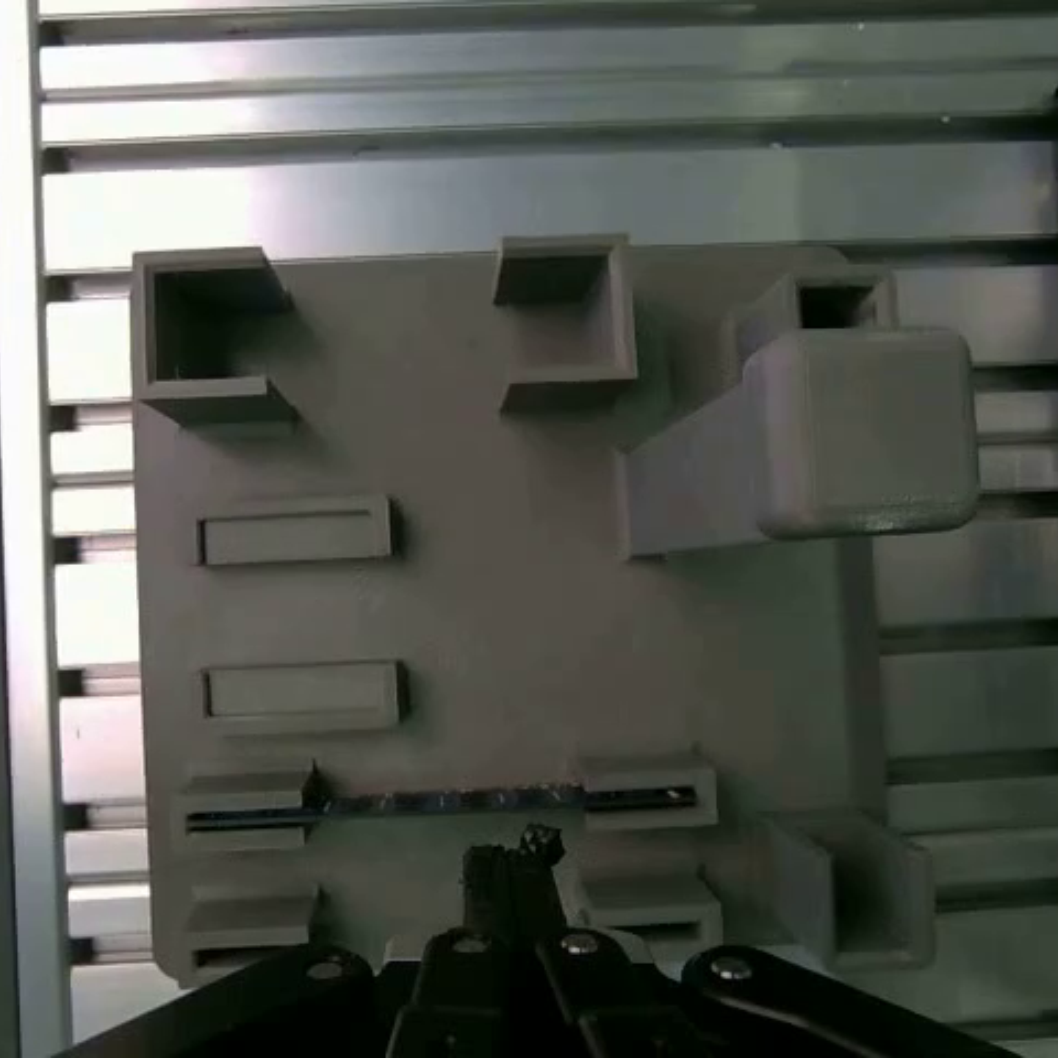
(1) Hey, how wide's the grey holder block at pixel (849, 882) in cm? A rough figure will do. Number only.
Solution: 4
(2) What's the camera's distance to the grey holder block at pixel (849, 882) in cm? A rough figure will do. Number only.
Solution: 24
